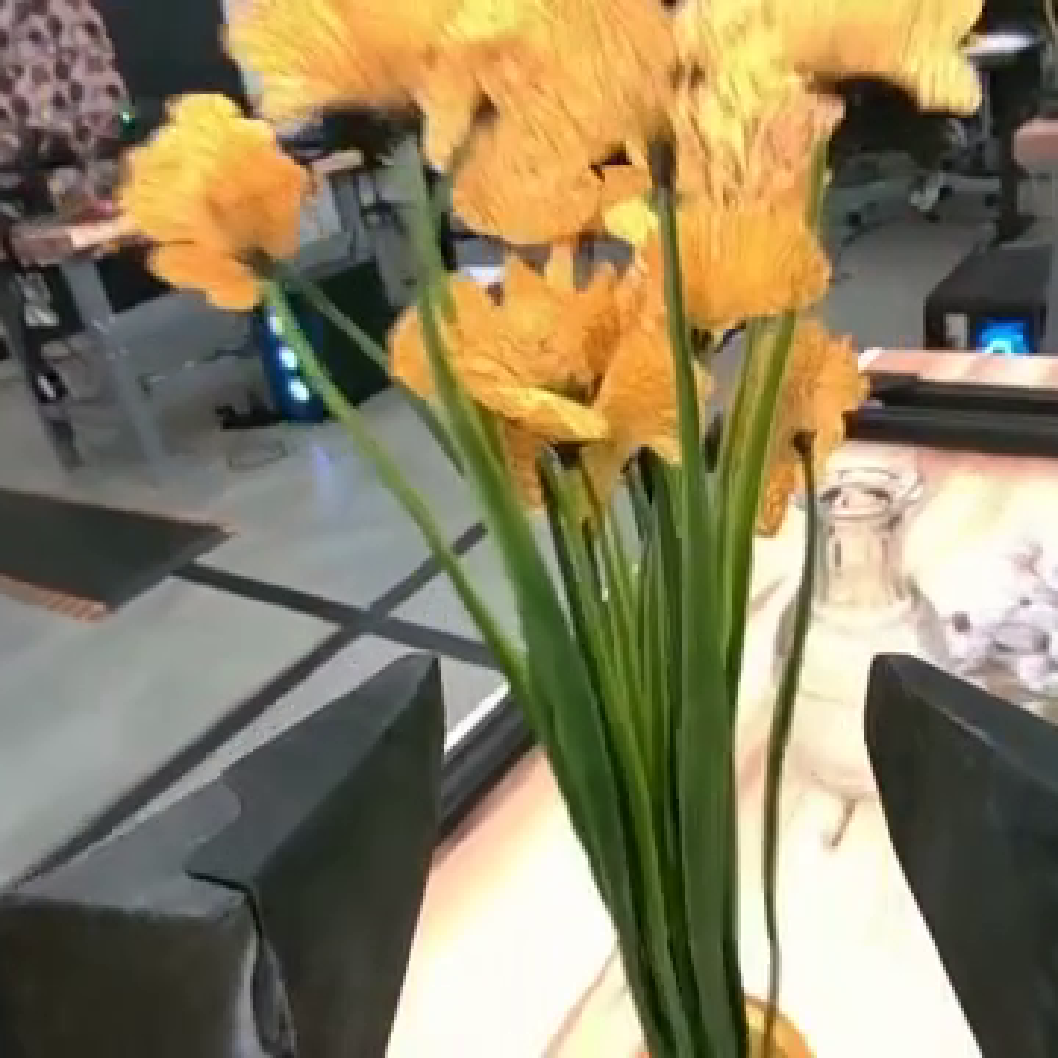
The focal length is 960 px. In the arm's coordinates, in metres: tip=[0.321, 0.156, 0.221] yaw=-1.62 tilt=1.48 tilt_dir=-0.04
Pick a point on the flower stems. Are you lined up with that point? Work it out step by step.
Flower stems: pixel (630, 677)
Going straight down, the gripper lands: below the image
Offset right in the image ~ -0.002 m
Offset up in the image ~ 0.028 m
Image right, in the arm's axes = (cos(yaw), sin(yaw)) = (cos(-1.62), sin(-1.62)) = (-0.049, -0.999)
Image up, in the arm's axes = (-sin(yaw), cos(yaw)) = (0.999, -0.049)
Move = offset right * image right + offset up * image up = -0.002 * (-0.049, -0.999) + 0.028 * (0.999, -0.049) = (0.028, 0.001) m
Target = tip + move = (0.321, 0.156) + (0.028, 0.001) = (0.349, 0.157) m
Distance to move = sqrt(0.028**2 + 0.001**2) = 0.028 m
Lined up (within 0.02 m)? 0.028 >= 0.02, so no
